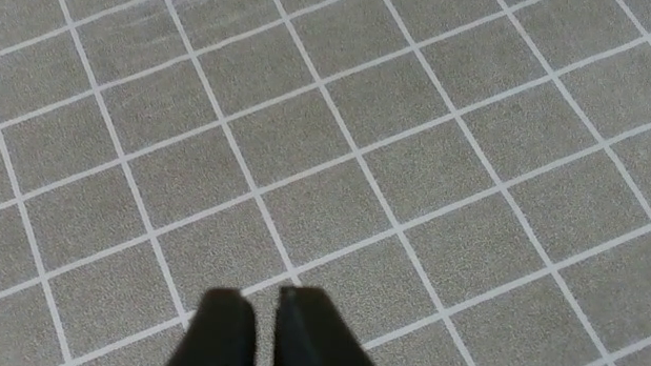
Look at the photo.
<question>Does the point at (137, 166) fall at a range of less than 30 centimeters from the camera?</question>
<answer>no</answer>
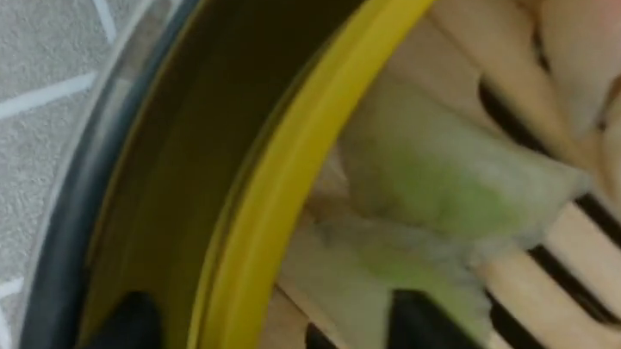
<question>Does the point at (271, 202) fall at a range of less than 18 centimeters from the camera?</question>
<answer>yes</answer>
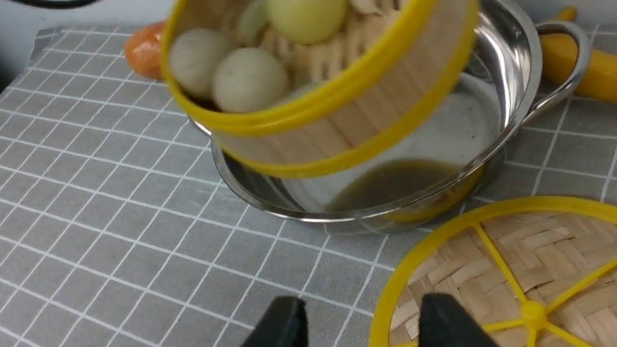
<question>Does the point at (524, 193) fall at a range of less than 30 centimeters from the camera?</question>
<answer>no</answer>
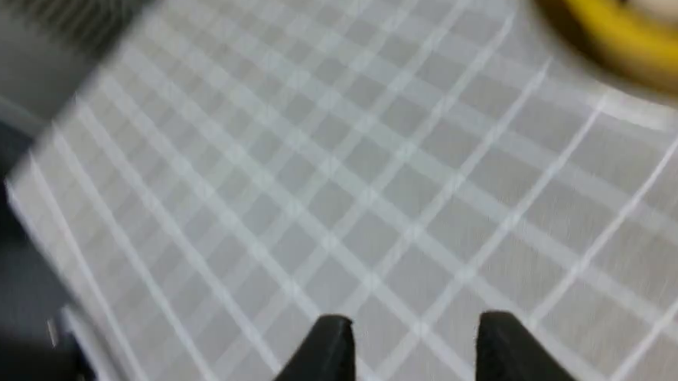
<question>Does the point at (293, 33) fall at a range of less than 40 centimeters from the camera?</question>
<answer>no</answer>
